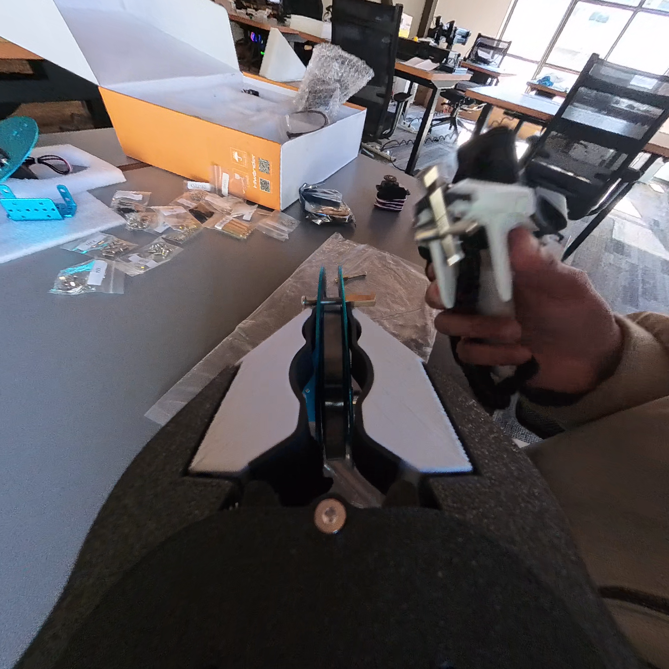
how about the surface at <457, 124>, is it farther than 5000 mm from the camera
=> no
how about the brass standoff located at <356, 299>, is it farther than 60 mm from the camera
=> yes
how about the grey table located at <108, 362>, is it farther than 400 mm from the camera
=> no
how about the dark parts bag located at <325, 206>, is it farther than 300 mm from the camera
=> yes
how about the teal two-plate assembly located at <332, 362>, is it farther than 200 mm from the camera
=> no
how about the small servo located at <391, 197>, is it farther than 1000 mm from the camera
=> no
